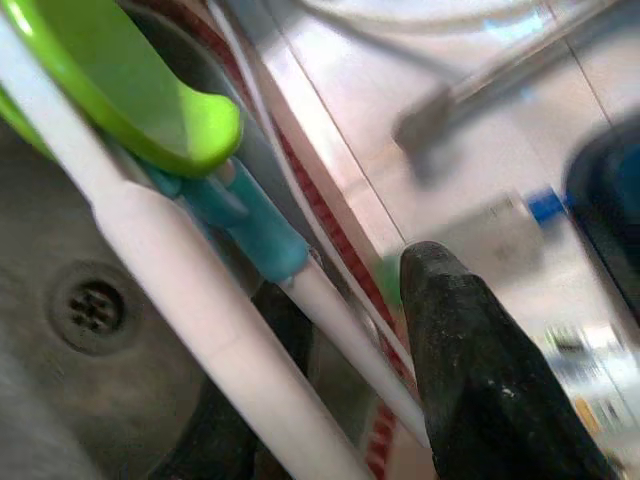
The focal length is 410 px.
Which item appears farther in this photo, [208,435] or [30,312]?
[30,312]

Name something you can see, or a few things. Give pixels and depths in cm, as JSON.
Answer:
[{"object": "toothbrushes", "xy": [190, 290], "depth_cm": 6.5}]

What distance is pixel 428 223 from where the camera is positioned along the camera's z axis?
0.475 metres

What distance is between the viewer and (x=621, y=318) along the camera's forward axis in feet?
1.362

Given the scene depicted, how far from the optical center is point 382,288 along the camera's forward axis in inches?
17.54

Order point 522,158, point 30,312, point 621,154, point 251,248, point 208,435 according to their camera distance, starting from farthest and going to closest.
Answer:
point 522,158, point 621,154, point 30,312, point 251,248, point 208,435

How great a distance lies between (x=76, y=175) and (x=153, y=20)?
370 mm

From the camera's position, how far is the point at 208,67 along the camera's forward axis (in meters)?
0.401

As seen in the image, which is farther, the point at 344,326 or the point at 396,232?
the point at 396,232

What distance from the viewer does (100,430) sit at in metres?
0.313

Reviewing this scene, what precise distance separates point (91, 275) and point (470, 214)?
1.219 feet

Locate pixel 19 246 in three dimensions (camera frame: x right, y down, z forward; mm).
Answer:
(-244, 13, 323)

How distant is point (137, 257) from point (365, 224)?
17.35 inches

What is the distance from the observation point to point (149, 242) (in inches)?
2.55

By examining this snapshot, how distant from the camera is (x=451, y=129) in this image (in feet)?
1.434

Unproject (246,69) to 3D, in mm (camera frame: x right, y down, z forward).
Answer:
(-78, -173, 427)

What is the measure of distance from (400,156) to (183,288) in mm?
425

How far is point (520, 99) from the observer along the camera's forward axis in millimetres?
410
